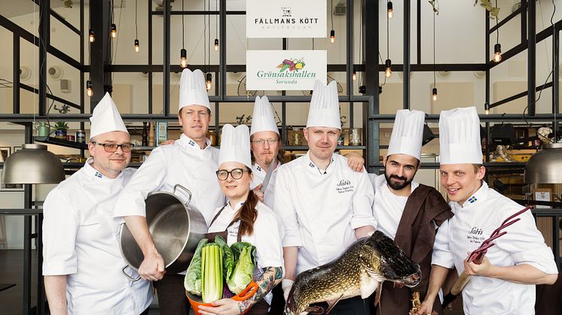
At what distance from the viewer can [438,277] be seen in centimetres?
187

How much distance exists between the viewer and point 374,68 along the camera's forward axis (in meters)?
3.16

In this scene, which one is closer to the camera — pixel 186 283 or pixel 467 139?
pixel 186 283

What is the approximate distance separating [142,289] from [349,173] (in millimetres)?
1109

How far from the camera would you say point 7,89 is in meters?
7.79

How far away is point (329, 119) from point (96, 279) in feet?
4.20

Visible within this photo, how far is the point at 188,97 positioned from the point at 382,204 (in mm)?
1115

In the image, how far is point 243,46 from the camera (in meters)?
8.65

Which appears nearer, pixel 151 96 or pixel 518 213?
pixel 518 213

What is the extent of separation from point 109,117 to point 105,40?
4258 millimetres

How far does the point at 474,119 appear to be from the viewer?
5.94 ft

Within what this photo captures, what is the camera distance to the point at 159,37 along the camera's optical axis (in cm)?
864

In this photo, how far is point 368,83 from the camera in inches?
124

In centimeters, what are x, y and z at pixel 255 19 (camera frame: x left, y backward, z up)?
(16, -265, 86)

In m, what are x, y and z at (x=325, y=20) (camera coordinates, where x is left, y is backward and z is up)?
(-0.28, -2.66, 0.86)

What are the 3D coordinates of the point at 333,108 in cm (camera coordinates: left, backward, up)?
(-26, -214, 25)

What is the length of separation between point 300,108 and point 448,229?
6.76m

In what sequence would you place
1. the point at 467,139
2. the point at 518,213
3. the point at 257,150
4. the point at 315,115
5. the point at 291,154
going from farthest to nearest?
the point at 291,154
the point at 257,150
the point at 315,115
the point at 467,139
the point at 518,213

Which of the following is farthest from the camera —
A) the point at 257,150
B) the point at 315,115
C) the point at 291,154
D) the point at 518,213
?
the point at 291,154

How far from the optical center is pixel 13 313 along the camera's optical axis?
13.7ft

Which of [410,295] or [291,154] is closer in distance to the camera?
[410,295]

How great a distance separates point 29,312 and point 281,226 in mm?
2596

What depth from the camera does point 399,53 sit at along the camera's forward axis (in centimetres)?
866
